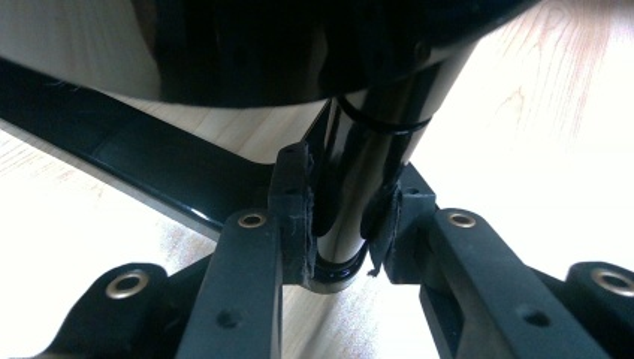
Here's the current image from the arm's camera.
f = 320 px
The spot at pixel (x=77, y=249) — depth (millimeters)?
Roughly 107 millimeters.
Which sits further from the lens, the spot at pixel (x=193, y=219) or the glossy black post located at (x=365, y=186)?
Probably the spot at pixel (x=193, y=219).
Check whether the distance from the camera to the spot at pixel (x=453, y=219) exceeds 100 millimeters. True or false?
false
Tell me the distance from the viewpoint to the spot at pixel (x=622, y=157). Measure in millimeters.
I'd estimate 155 millimeters.
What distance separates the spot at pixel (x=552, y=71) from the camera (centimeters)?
About 18.6 centimeters from the camera.
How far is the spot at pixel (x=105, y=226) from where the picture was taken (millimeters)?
About 113 millimeters from the camera.
